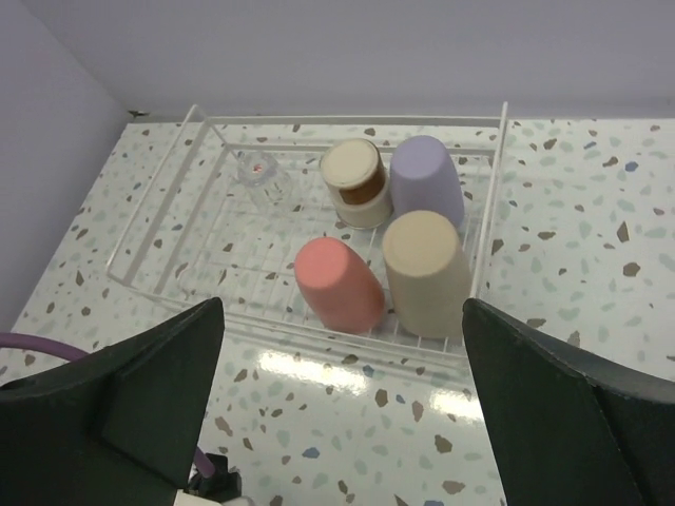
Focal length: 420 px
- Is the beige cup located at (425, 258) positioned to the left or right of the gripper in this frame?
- Easy: right.
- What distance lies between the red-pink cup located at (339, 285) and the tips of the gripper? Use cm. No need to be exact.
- approx 22 cm
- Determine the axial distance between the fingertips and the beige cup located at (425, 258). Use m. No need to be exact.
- 0.12 m more.
